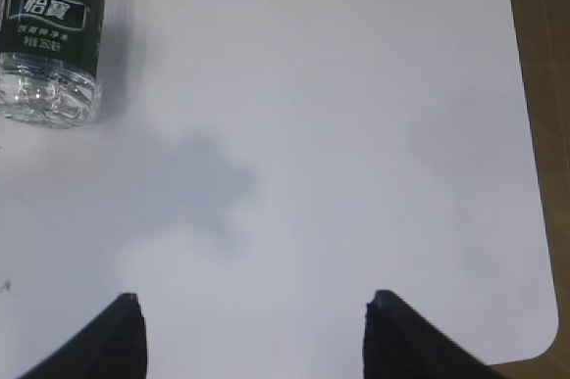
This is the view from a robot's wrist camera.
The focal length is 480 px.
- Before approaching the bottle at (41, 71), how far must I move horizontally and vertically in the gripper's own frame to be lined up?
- left 11.8 centimeters and up 2.8 centimeters
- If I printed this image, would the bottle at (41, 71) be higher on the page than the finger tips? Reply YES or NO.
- YES
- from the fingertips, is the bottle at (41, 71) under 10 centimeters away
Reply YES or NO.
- NO
